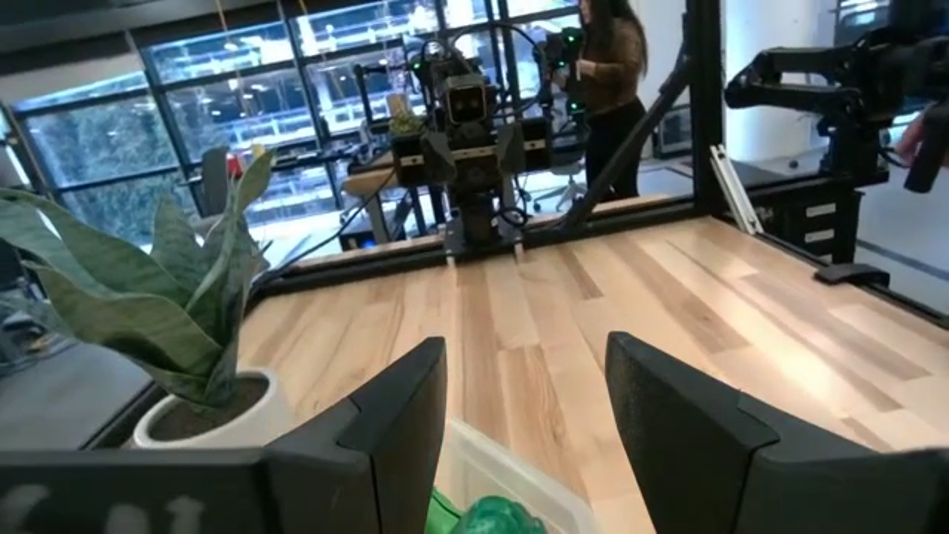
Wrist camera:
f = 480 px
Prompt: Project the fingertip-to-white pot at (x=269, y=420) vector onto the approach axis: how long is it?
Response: About 0.176 meters.

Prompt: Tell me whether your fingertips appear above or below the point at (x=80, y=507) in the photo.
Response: Above.

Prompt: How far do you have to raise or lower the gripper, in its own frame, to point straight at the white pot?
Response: Down by 0.152 meters.

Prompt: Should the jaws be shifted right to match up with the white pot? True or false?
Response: False.

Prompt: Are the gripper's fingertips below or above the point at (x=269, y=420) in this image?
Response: Above.

